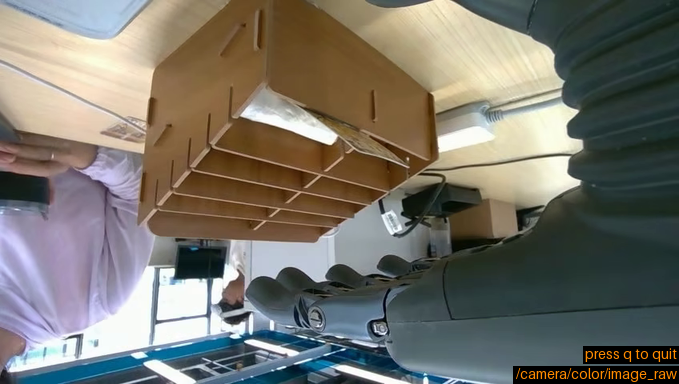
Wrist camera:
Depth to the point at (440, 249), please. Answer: 99.5cm.
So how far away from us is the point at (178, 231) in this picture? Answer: 26.5cm.
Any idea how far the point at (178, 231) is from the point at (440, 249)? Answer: 85.0cm.
